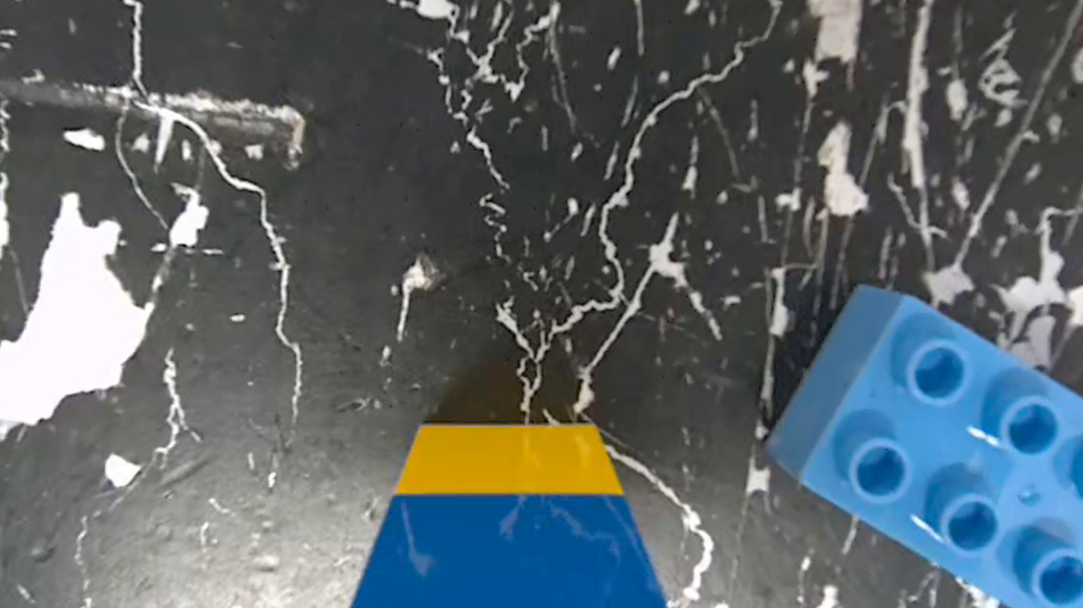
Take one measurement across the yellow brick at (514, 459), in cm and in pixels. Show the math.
Physical span: about 3.1 cm
Opposite edges: (407, 459), (610, 459)
Span in the image = 610 - 407 = 203 px
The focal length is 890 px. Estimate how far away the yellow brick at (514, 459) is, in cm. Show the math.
Distance from the camera = focal length * physical span / span in the image = 890 * 3.1 / 203 = 13.6 cm
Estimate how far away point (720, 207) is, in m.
0.153
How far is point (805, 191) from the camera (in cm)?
15.2
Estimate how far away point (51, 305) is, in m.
0.160
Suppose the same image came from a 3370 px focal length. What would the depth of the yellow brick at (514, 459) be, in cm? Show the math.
Distance from the camera = focal length * physical span / span in the image = 3370 * 3.1 / 203 = 51.5 cm
